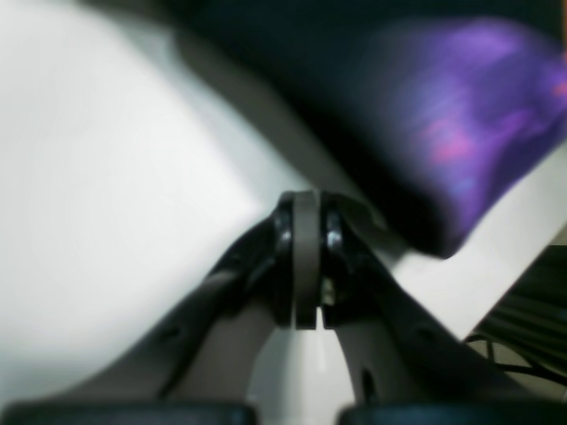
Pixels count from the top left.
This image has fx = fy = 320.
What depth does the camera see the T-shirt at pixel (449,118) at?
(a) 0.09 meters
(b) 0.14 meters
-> a
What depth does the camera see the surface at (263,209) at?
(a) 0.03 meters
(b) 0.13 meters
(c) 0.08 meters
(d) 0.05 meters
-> b
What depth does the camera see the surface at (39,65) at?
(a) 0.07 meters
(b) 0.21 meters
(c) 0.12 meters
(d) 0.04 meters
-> c
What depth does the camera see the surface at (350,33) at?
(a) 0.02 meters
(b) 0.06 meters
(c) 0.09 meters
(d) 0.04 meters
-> c
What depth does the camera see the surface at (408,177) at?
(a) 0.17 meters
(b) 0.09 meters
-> b
